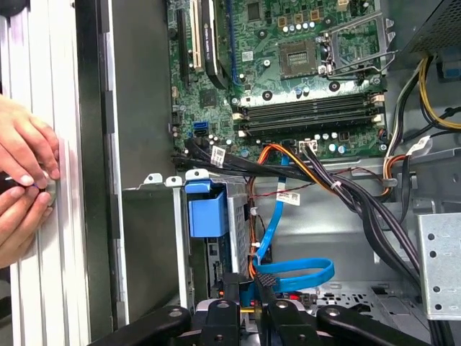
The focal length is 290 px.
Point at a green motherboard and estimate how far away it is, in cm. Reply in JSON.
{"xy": [276, 93], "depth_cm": 33.4}
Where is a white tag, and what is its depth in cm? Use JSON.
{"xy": [218, 153], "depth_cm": 27.1}
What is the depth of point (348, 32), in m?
0.316
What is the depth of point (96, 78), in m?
0.206
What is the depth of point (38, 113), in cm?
43.5
